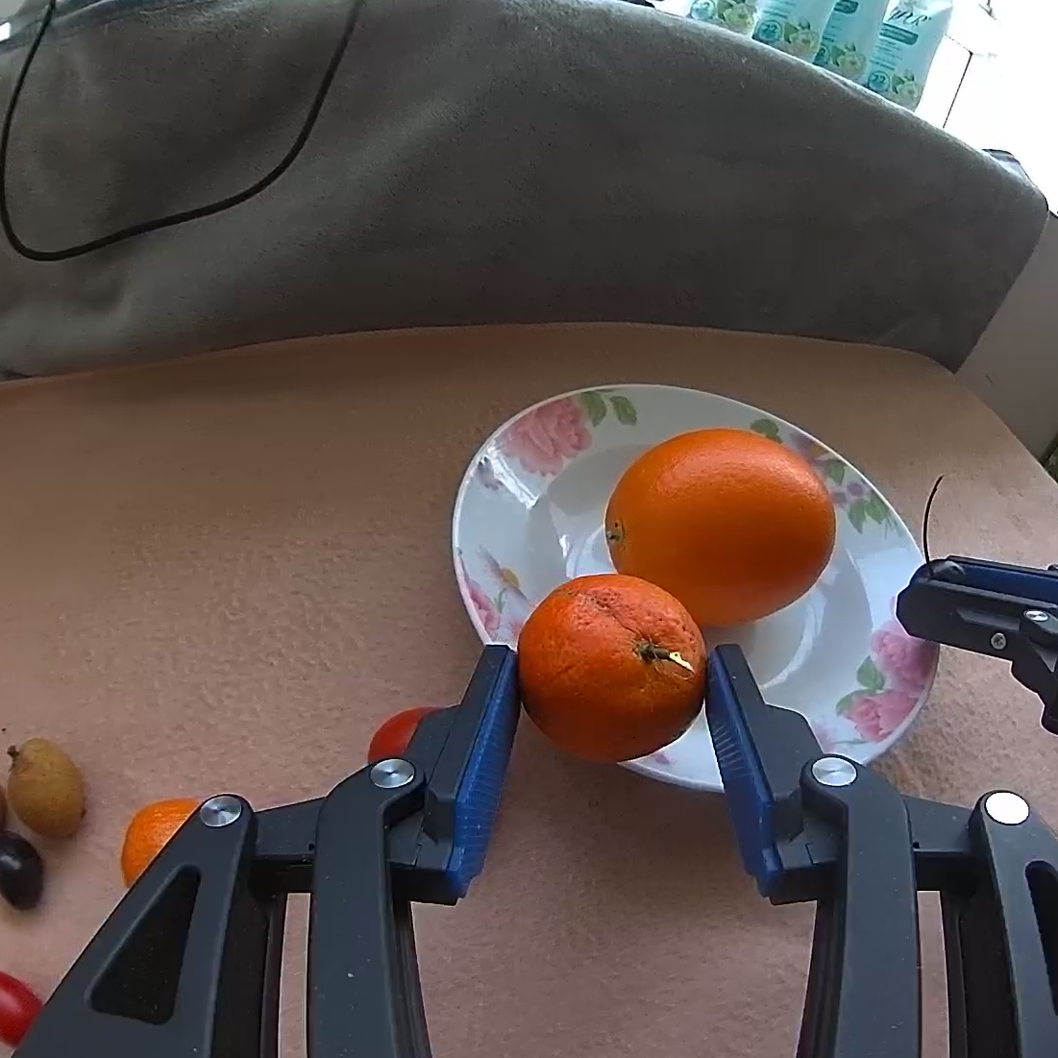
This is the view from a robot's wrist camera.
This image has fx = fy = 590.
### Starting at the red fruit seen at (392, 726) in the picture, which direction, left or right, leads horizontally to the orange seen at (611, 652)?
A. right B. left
A

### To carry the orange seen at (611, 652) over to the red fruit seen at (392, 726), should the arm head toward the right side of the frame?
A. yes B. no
B

